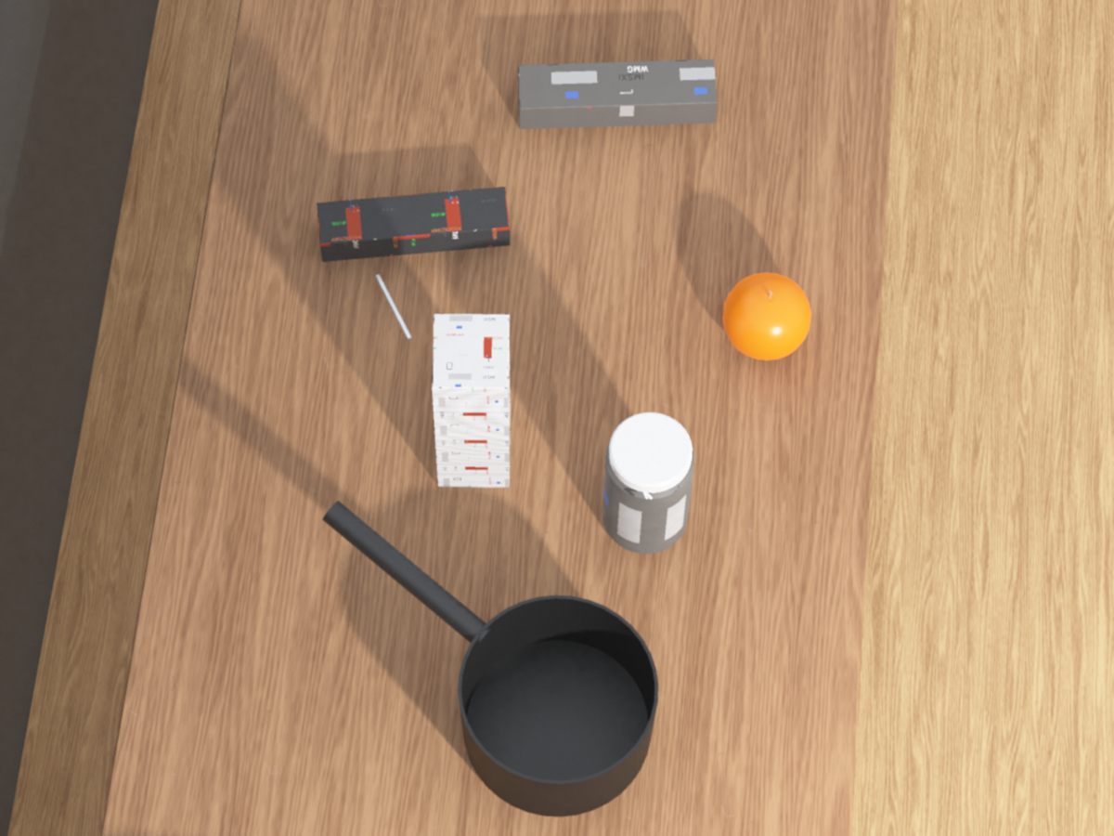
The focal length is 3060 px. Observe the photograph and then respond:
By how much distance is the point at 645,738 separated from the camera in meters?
2.579

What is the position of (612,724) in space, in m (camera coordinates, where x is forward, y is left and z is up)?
(2.673, -0.048, -0.268)

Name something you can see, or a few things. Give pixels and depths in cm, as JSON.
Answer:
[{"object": "pot", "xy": [538, 688], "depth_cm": 268.7}]

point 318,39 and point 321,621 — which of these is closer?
point 321,621

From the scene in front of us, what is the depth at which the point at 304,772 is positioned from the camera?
2.656m

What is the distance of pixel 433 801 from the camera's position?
264.6cm

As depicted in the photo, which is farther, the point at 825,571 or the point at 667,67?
the point at 667,67

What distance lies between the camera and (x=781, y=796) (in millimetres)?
2650

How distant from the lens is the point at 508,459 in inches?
107.11

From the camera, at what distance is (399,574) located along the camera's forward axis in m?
2.620

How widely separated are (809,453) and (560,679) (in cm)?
31.8

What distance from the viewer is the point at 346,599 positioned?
2726 millimetres

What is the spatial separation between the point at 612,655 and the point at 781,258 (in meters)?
0.434

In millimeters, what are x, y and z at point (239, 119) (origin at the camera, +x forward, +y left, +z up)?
(2941, 304, 286)

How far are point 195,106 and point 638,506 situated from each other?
1292mm

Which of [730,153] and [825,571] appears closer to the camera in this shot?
[825,571]

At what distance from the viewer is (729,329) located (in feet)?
9.177

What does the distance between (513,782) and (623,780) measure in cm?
10.1
